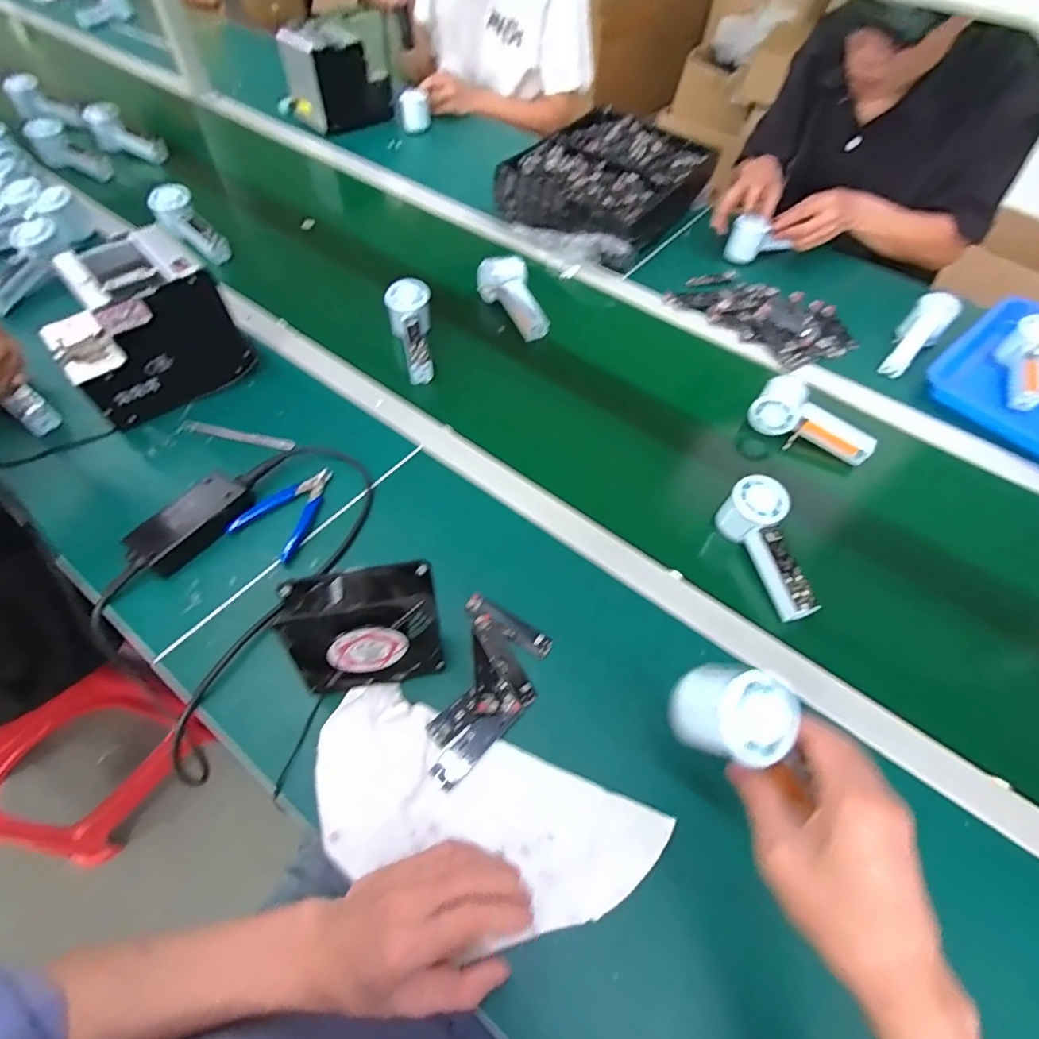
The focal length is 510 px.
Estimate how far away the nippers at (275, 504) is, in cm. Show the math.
Edges: (331, 471), (277, 562)
True span ≈ 11.7 cm
Apparent span = √((331 − 277)² + (562 − 471)²) = 106 px
Distance = focal length × true span ÷ apparent span = 510 × 11.7 ÷ 106 = 56.3 cm
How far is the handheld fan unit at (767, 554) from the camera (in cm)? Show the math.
Edges: (733, 485), (820, 607)
True span ≈ 15.9 cm
Apparent span = √((820 − 733)² + (607 − 485)²) = 150 px
Distance = focal length × true span ÷ apparent span = 510 × 15.9 ÷ 150 = 54.1 cm
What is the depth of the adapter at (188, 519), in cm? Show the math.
Edges: (135, 562), (241, 482)
True span ≈ 13.8 cm
Apparent span = √((241 − 135)² + (562 − 482)²) = 133 px
Distance = focal length × true span ÷ apparent span = 510 × 13.8 ÷ 133 = 52.9 cm
